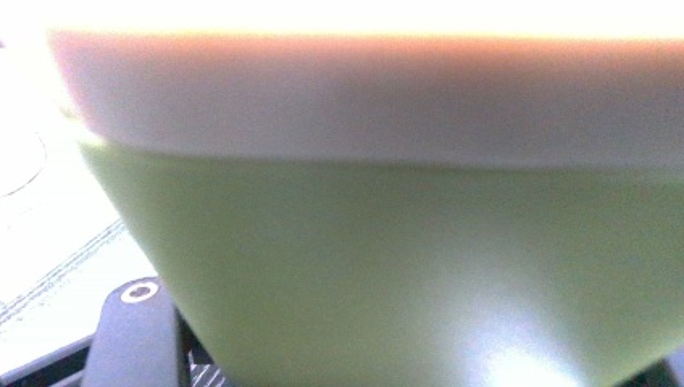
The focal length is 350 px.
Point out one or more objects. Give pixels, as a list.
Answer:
- cup (387, 258)

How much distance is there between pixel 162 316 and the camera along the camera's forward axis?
0.251 ft
